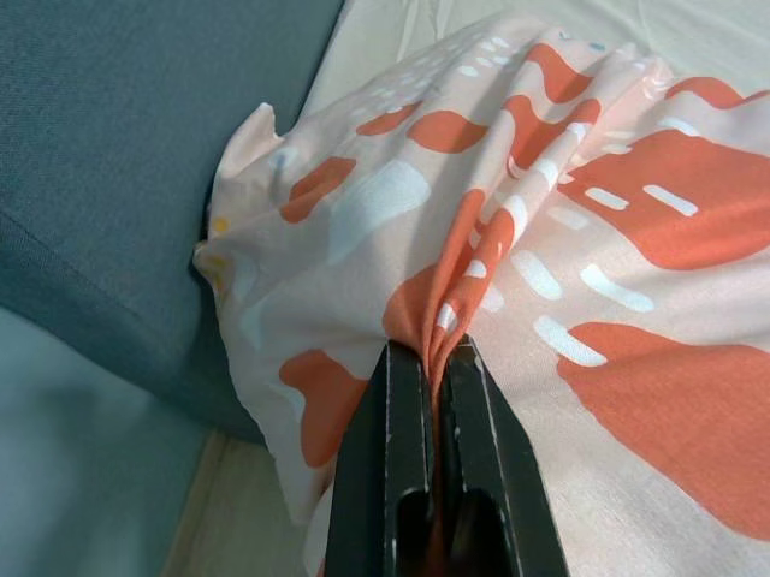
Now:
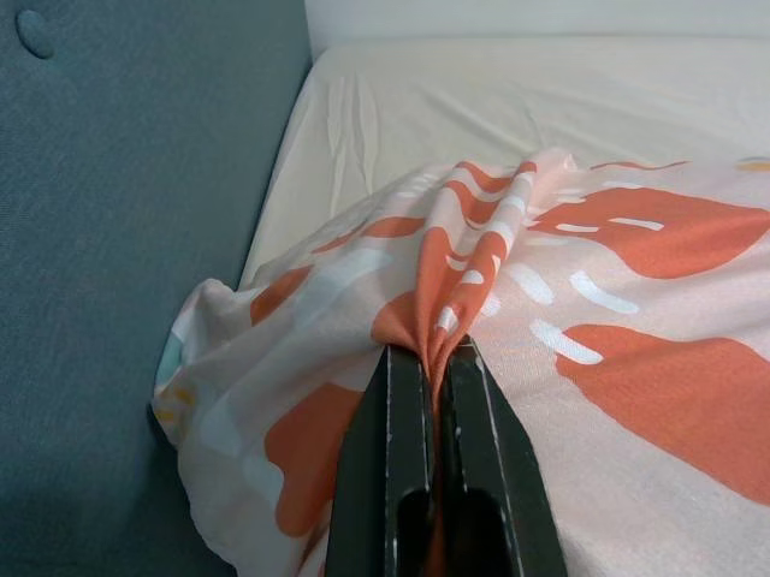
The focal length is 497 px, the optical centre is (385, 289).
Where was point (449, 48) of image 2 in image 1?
out of view
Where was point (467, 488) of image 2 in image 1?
on the gripper
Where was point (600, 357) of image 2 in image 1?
moved
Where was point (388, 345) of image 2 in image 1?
on the gripper
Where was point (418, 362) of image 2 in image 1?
on the gripper
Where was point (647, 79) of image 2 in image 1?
out of view
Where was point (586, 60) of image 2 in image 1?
out of view
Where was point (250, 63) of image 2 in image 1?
out of view
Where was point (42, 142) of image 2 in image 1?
out of view
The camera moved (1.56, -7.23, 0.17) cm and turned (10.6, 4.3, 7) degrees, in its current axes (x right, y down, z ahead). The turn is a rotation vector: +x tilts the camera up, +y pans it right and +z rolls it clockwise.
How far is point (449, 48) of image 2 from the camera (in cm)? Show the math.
In image 1: out of view, so can't triangulate
Estimated depth ~ 87.3 cm
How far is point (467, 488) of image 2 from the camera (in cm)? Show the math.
In image 1: it moves with the camera, so can't triangulate
Estimated depth ~ 6.9 cm
